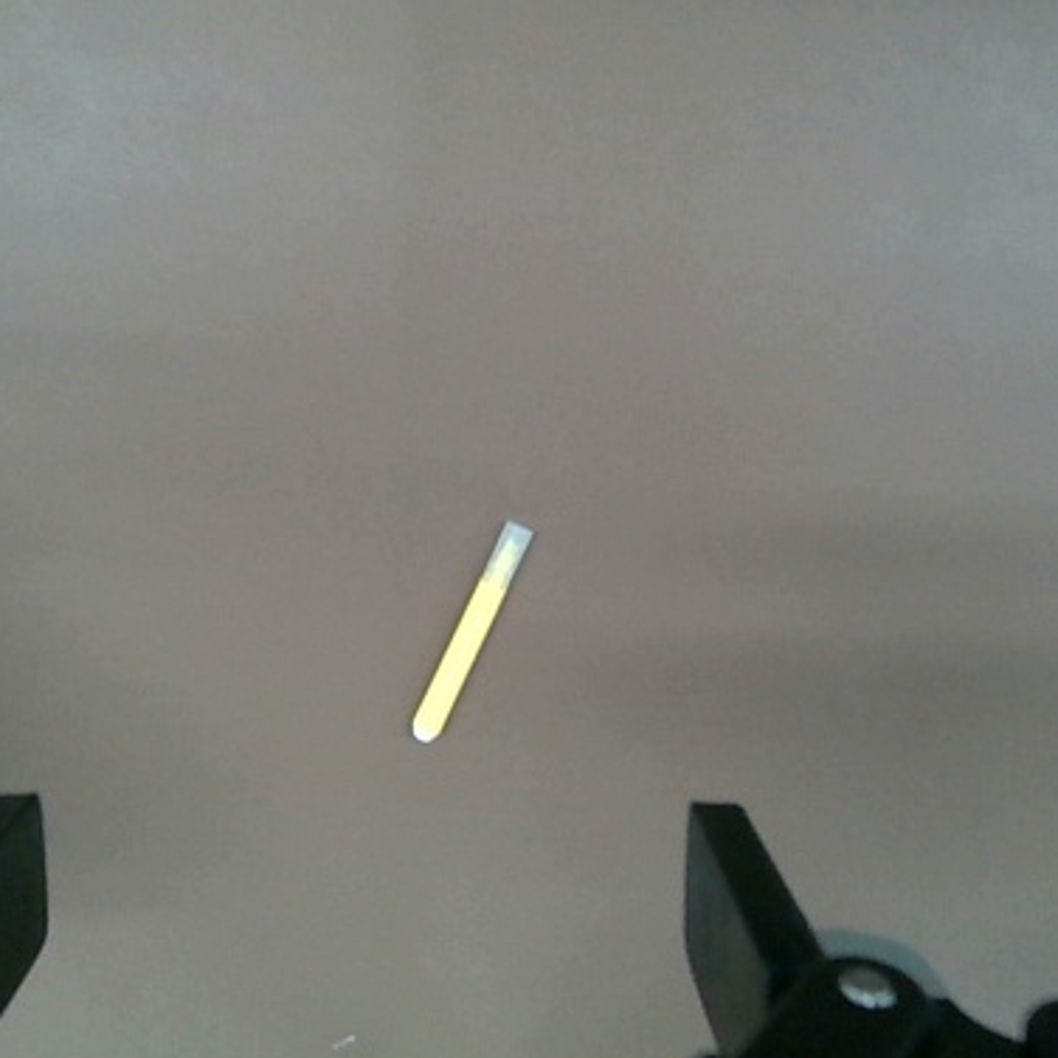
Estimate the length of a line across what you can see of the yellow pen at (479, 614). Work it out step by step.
Physical size ≈ 13.4 cm
Endpoints: (420, 742), (521, 525)
Size in the image = √((521 - 420)² + (742 - 525)²) = 239 px
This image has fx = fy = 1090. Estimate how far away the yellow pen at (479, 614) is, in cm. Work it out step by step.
Depth = focal length × physical size / size in the image = 1090 × 13.4 / 239 = 61.1 cm
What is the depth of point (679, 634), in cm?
59.4
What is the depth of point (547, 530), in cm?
58.7
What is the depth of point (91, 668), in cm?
60.1
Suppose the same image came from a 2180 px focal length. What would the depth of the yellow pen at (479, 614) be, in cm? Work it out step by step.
Depth = focal length × physical size / size in the image = 2180 × 13.4 / 239 = 122.2 cm
